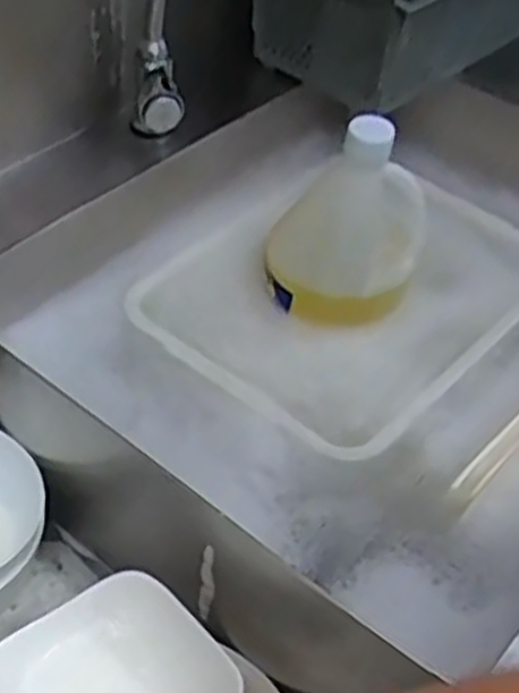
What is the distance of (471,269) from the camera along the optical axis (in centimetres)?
89.6

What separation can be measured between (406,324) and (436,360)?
0.046 meters

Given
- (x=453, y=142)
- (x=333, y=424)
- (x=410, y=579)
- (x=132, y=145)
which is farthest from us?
(x=453, y=142)

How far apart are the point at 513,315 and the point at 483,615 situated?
0.349m

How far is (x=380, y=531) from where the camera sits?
68.7 centimetres

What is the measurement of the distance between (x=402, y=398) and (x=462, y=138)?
0.331 meters

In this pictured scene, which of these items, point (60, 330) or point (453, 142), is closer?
point (60, 330)

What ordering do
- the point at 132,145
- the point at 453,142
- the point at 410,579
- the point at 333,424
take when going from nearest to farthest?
the point at 410,579, the point at 333,424, the point at 132,145, the point at 453,142

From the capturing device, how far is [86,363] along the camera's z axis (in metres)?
0.774

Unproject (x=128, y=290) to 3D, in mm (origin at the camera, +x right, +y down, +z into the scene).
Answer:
(-124, -52, 839)

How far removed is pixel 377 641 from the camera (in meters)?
0.516

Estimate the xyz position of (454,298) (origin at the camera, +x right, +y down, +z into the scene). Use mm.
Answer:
(187, -43, 883)

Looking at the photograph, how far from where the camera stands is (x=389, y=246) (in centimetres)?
85.0

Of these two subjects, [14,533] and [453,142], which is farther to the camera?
[453,142]

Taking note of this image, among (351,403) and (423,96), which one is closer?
(351,403)

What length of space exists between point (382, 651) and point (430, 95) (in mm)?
645

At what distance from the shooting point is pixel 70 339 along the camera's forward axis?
0.784 m

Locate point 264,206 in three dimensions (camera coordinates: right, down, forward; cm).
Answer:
(0.4, -14.2, 93.9)

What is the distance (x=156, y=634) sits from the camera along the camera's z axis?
58.6 centimetres

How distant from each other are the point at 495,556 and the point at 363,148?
36.0 centimetres

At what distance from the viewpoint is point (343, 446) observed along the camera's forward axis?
760 millimetres

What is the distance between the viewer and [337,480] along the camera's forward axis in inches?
28.24

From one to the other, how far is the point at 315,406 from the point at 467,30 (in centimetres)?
42.2
